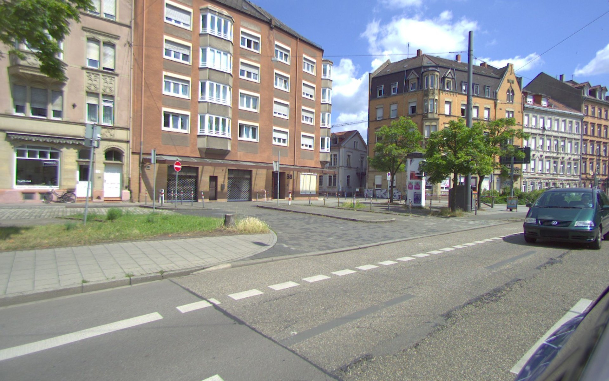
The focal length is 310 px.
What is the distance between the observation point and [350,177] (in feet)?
181

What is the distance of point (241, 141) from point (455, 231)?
67.0 feet

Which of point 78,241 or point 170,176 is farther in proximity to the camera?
point 170,176

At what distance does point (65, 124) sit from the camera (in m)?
20.6

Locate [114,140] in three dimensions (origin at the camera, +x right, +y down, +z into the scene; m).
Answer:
(-13.10, -3.16, 22.25)

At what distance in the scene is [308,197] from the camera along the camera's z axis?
34.6m

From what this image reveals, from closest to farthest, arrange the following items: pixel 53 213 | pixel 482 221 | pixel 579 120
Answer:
pixel 53 213
pixel 482 221
pixel 579 120

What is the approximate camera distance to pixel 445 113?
43.9 metres

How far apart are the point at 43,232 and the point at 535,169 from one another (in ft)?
203

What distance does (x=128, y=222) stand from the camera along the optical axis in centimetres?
1068

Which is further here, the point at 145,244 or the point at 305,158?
the point at 305,158

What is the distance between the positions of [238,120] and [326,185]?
1174 inches

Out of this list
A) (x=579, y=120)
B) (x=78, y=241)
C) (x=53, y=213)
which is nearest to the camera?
(x=78, y=241)

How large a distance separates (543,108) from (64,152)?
63.2m

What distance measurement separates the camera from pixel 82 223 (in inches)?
382

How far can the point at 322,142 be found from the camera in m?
38.4

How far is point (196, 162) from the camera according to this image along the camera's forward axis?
79.6 feet

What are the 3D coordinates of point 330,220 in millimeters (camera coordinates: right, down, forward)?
(1401, 1533, 14805)

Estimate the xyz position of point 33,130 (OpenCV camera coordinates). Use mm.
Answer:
(-16658, -3384, 19648)

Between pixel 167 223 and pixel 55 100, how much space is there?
1633 centimetres

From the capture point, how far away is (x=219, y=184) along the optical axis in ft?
89.5

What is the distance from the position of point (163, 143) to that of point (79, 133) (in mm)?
5256

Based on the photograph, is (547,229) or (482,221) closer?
(547,229)
